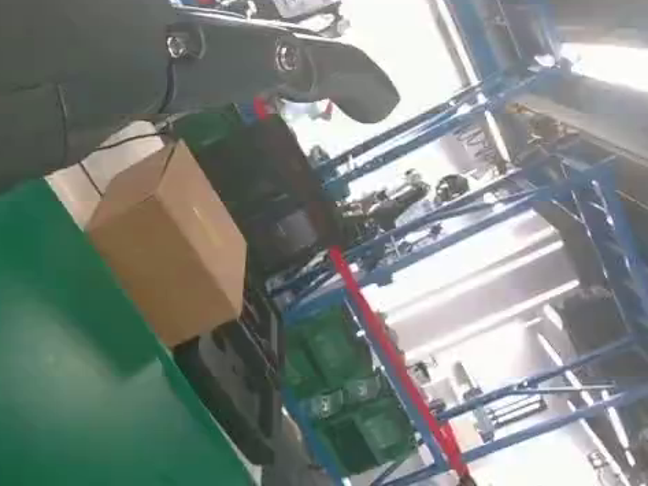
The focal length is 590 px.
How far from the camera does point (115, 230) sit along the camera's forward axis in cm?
69.9

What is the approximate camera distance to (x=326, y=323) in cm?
261.8

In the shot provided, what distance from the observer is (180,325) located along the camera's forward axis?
0.755 meters

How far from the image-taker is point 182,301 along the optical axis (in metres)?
0.741

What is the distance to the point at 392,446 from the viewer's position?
2701mm

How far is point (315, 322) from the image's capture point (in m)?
2.617
